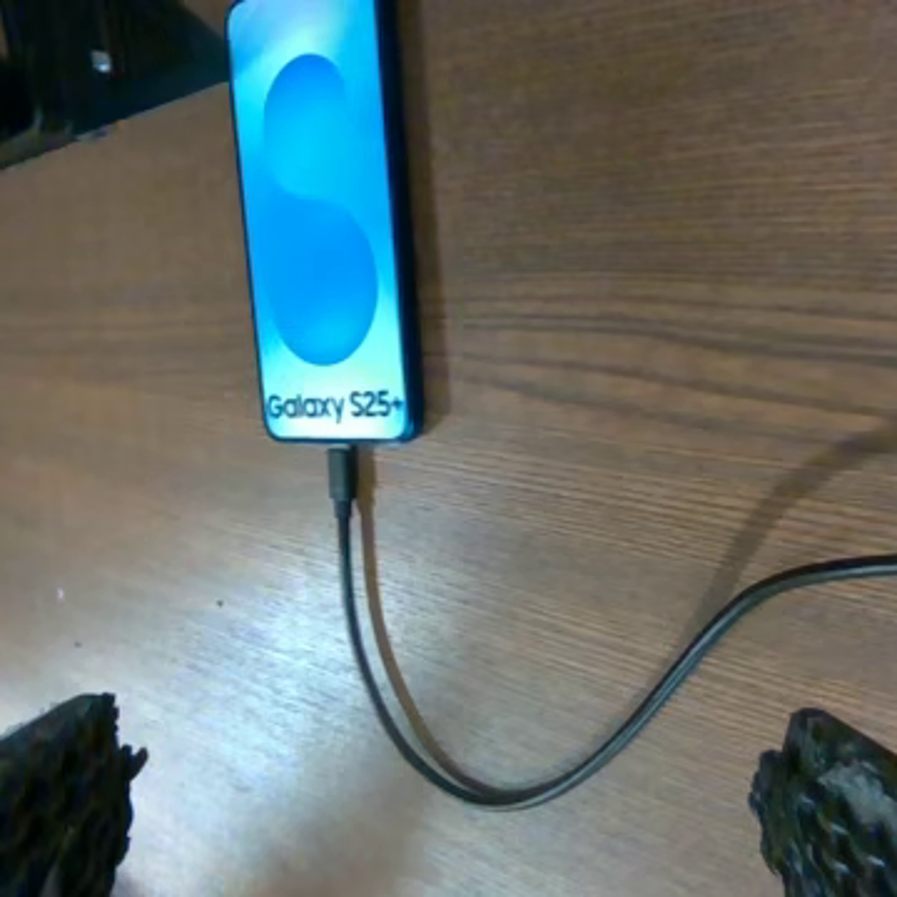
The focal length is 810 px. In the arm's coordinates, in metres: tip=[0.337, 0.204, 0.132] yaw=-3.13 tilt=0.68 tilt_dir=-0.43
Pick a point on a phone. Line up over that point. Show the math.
Phone: pixel (317, 108)
Spot straight below the gripper: (781, 515)
Error right in the image ≈ -0.154 m
Error up in the image ≈ 0.118 m
Image right, in the arm's axes = (cos(yaw), sin(yaw)) = (cos(-3.13), sin(-3.13)) = (-1.000, -0.012)
Image up, in the arm's axes = (-sin(yaw), cos(yaw)) = (0.012, -1.000)
Move = error right × image right + error up × image up = -0.154 × (-1.000, -0.012) + 0.118 × (0.012, -1.000) = (0.155, -0.116) m
Target = tip + move = (0.337, 0.204) + (0.155, -0.116) = (0.492, 0.088) m
Distance to move = √(0.155² + (-0.116)²) = 0.194 m
Lined up before the move (within 0.02 m)? 0.194 ≥ 0.02, so no
